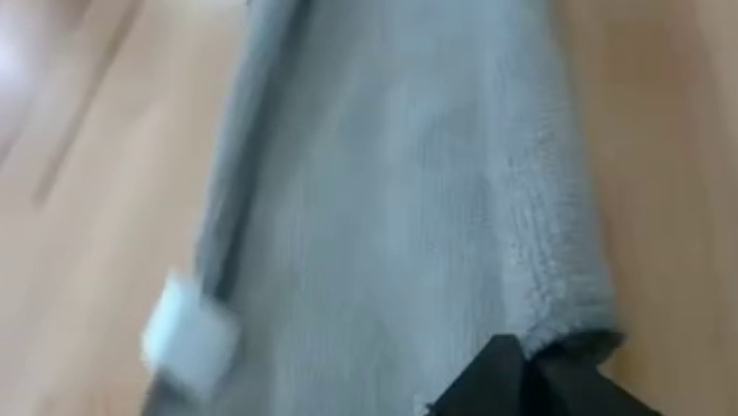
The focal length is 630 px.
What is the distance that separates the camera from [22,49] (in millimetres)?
392

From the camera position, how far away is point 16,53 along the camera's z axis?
1.295ft

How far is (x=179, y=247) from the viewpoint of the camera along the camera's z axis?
0.792ft

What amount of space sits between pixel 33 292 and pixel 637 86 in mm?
240

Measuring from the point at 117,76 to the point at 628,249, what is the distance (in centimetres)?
26.5

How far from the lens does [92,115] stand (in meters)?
0.322

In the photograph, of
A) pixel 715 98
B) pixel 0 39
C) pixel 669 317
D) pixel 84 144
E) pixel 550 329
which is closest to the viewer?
pixel 550 329

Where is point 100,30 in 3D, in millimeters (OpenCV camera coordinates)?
(-139, -93, 363)

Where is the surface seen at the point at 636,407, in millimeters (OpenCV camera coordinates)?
(32, 24, 71)

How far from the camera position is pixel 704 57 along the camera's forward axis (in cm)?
18.0

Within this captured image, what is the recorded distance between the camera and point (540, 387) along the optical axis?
0.083 meters

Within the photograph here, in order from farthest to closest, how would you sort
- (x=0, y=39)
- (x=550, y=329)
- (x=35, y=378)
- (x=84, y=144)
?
(x=0, y=39), (x=84, y=144), (x=35, y=378), (x=550, y=329)

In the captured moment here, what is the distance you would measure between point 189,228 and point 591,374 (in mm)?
188

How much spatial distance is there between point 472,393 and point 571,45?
15.9 centimetres

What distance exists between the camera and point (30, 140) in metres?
0.336

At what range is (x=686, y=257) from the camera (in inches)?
5.90

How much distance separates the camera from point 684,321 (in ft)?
0.464

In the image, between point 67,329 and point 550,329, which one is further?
point 67,329

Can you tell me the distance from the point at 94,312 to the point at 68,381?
0.026 meters

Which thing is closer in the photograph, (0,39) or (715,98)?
(715,98)

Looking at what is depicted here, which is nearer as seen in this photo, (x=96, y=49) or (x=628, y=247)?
(x=628, y=247)

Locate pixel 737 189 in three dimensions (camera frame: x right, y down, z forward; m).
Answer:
(0.096, -0.005, 0.153)

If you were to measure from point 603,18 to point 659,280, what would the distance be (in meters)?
0.100
